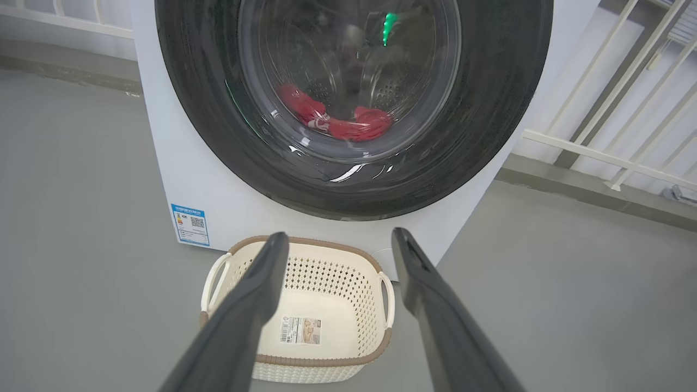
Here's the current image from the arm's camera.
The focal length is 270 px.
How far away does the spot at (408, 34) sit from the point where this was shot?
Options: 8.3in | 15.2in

15.2in

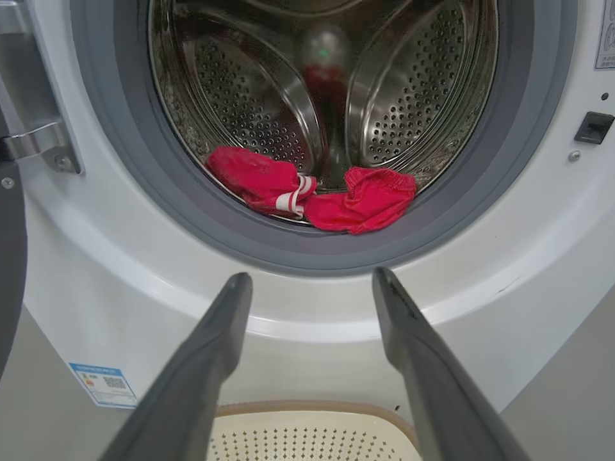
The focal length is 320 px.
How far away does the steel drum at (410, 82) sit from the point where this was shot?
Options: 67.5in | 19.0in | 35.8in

19.0in

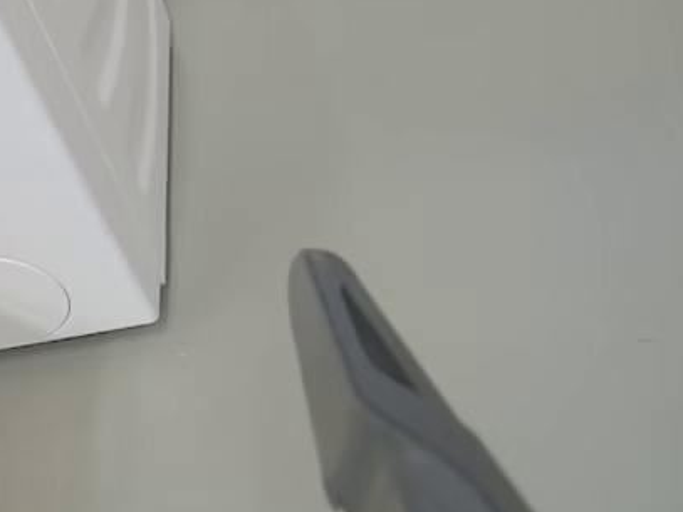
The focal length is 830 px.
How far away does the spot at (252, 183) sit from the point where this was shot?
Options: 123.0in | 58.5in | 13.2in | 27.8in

27.8in

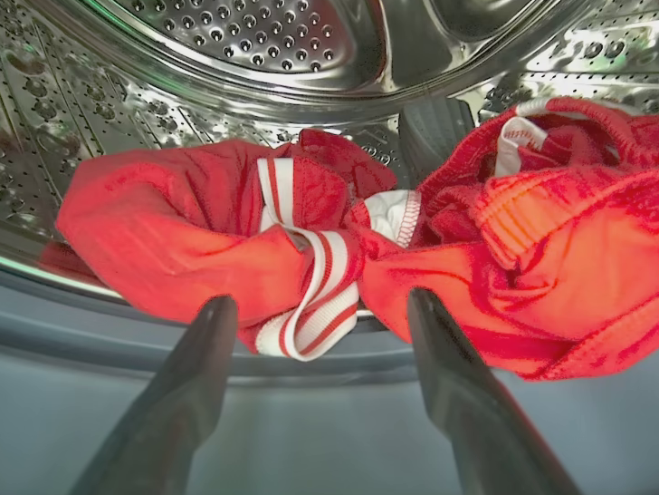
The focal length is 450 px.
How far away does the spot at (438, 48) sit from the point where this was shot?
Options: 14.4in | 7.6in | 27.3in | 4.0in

14.4in

